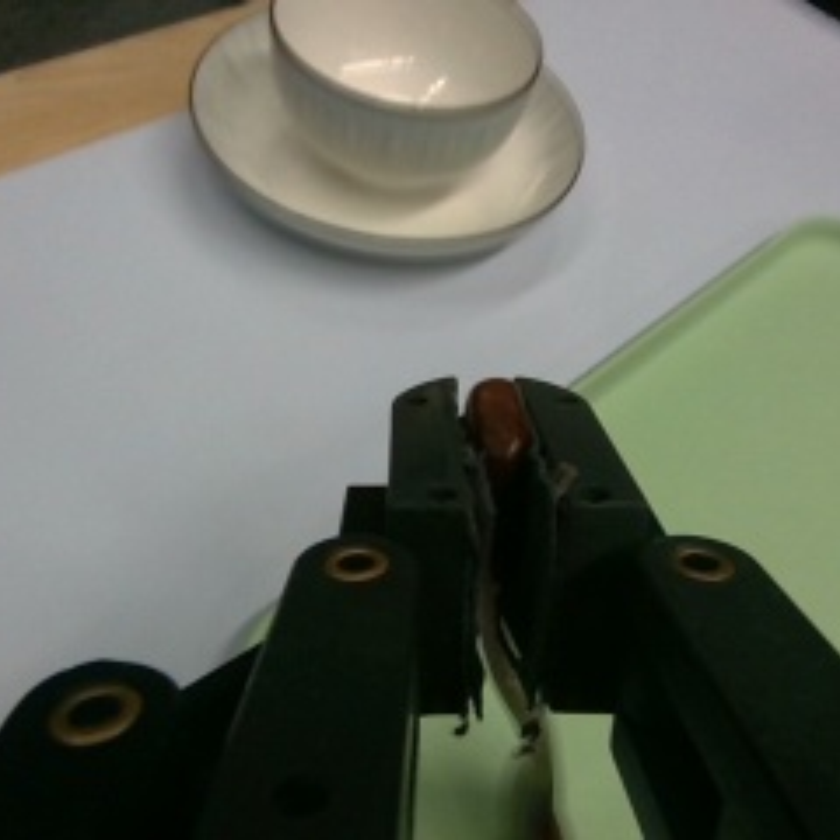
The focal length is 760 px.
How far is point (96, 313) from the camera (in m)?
0.297
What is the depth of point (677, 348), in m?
0.334
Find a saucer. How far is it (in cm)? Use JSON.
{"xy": [379, 222], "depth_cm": 33.2}
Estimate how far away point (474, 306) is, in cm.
33.2
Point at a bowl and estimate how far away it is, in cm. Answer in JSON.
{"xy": [404, 75], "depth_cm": 35.8}
